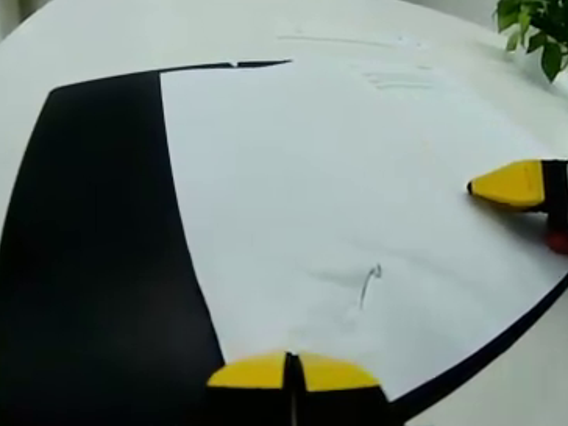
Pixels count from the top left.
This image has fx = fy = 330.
**Question:** depth from camera for the surface at (531, 392)
Tell me briefly.
**Answer:** 11.8 cm.

**Question:** depth from camera for the surface at (52, 412)
Tell me briefly.
**Answer:** 8.9 cm.

**Question:** depth from camera for the surface at (134, 147)
Tell me briefly.
**Answer:** 20.0 cm.

**Question:** depth from camera for the surface at (437, 362)
Tell me briefly.
**Answer:** 12.5 cm.

**Question:** depth from camera for the surface at (55, 58)
Tell me briefly.
**Answer:** 29.3 cm.

**Question:** depth from camera for the surface at (35, 298)
Tell me briefly.
**Answer:** 12.0 cm.

**Question:** In the actual world, the surface at (437, 362) is how far from the surface at (557, 322)? Tell me briefly.
**Answer:** Approximately 11.1 cm.

